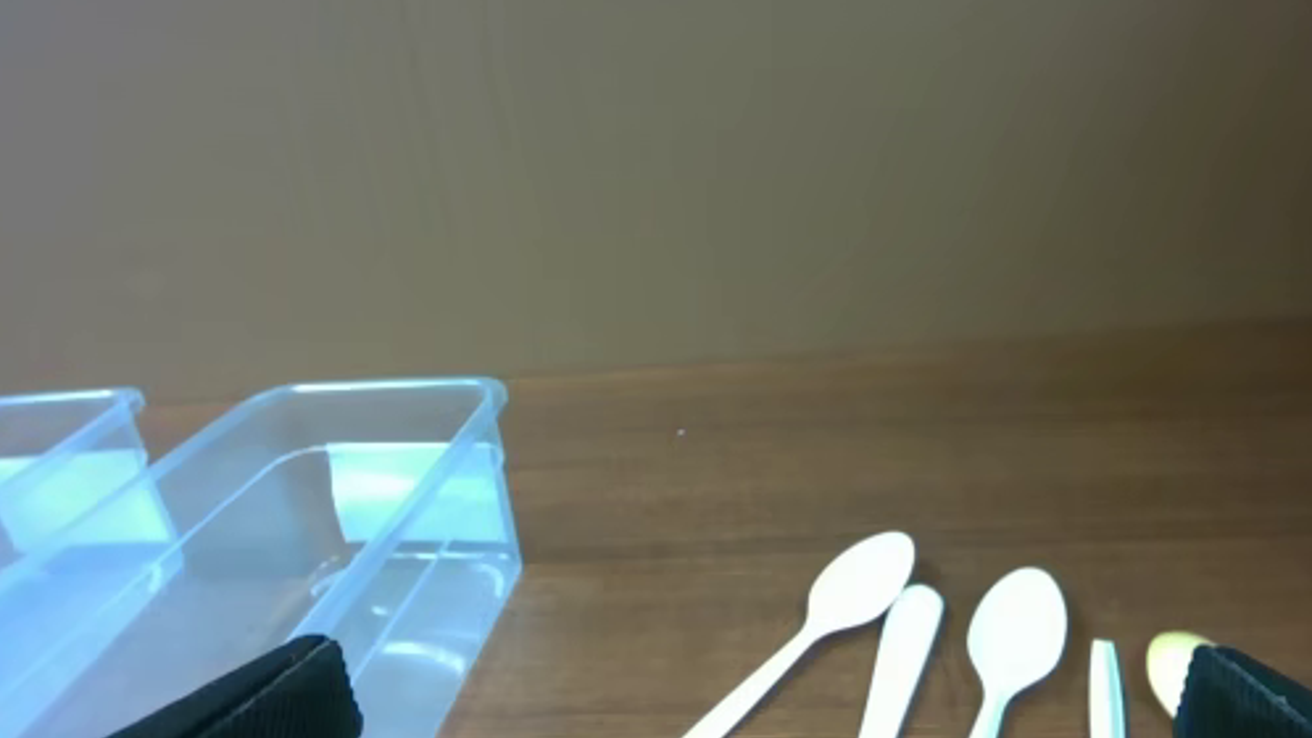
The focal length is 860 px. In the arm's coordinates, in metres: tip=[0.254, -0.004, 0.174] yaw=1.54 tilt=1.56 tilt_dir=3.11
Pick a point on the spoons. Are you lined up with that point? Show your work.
Spoons: pixel (1010, 639)
Where the gripper would land if lowered straight down: below the picture
Gap right in the picture ≈ 0.083 m
Gap up in the picture ≈ 0.194 m
Picture right, in the arm's axes = (cos(yaw), sin(yaw)) = (cos(1.54), sin(1.54)) = (0.031, 1.000)
Picture up, in the arm's axes = (-sin(yaw), cos(yaw)) = (-1.000, 0.031)
Move = gap right · picture right + gap up · picture up = 0.083 · (0.031, 1.000) + 0.194 · (-1.000, 0.031) = (-0.191, 0.089) m
New position = tip + move = (0.254, -0.004) + (-0.191, 0.089) = (0.063, 0.085) m
Length of the move = √((-0.191)² + 0.089²) = 0.211 m
Lined up (within 0.02 m)? 0.211 ≥ 0.02, so no
